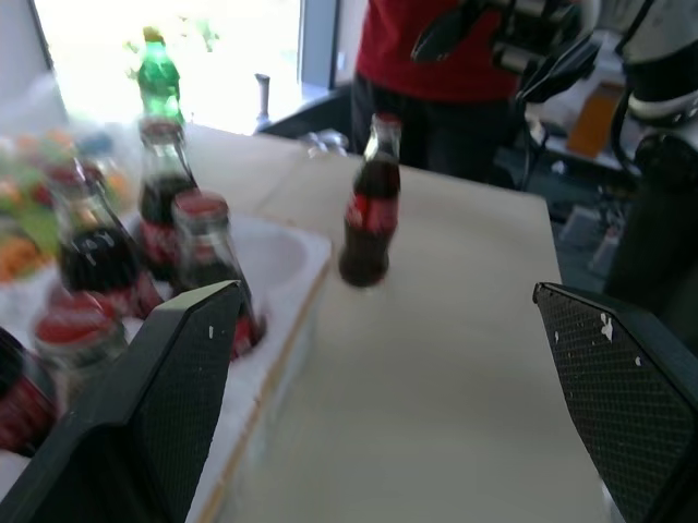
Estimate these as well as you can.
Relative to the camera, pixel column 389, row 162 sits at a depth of 0.399 m.
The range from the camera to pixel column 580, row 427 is 0.084 m.
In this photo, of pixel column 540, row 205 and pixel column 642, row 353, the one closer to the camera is pixel column 642, row 353.
